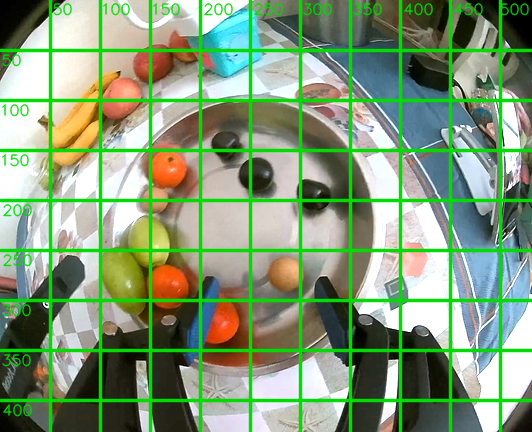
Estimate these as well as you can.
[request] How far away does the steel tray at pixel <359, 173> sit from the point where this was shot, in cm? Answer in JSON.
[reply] {"result_cm": 13.1}
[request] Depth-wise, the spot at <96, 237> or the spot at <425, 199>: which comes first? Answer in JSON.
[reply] {"result": "spot at <425, 199>"}
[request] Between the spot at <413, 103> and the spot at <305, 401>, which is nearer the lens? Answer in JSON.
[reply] {"result": "spot at <305, 401>"}
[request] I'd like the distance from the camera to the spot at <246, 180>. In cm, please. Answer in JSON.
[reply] {"result_cm": 15.6}
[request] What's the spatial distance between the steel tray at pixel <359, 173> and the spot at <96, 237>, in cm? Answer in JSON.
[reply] {"result_cm": 29.5}
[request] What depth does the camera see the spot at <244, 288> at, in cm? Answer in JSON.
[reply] {"result_cm": 15.8}
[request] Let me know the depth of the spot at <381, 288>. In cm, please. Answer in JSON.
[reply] {"result_cm": 13.9}
